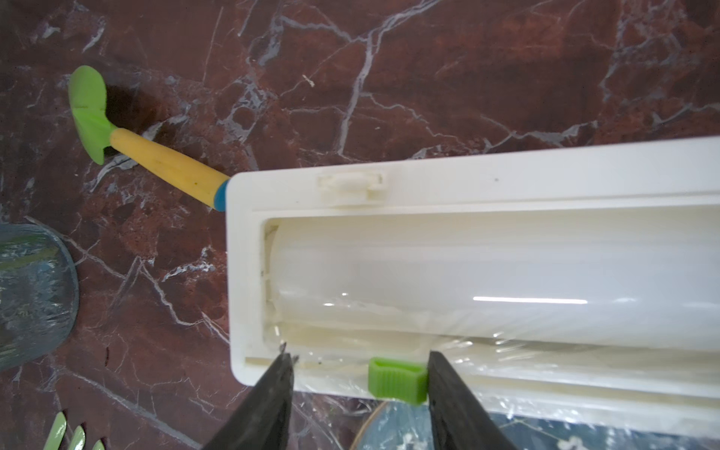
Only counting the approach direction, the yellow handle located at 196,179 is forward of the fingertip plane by 11.2 cm.
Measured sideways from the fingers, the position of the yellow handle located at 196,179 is 11.6 cm to the left.
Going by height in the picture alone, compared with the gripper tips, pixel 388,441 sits lower.
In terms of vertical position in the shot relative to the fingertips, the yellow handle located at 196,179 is further up.
